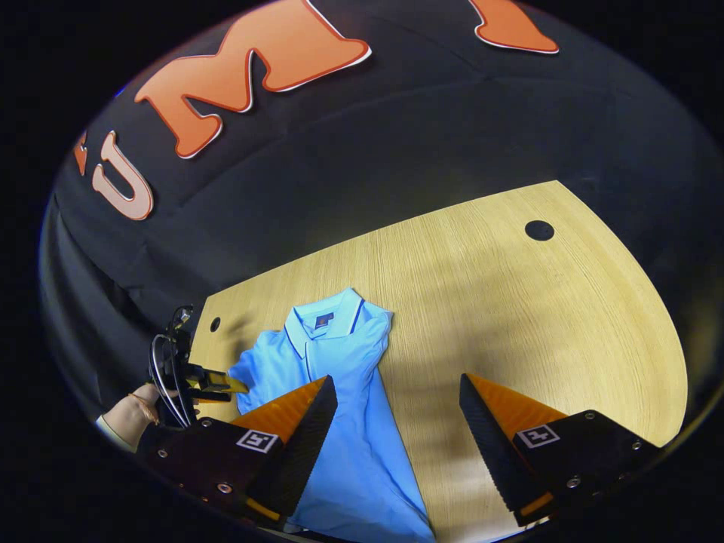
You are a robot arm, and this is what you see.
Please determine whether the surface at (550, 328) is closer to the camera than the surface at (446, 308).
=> yes
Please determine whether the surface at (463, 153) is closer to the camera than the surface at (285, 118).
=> no
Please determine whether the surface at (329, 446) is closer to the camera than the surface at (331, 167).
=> yes
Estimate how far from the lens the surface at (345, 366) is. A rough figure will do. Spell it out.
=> three hundred thirty-seven millimetres
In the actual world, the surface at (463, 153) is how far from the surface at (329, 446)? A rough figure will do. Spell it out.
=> five hundred seventy-four millimetres
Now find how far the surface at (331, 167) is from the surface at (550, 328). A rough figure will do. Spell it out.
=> four hundred thirty-six millimetres
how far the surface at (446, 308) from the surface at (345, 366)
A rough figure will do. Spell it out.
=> one hundred eighty millimetres
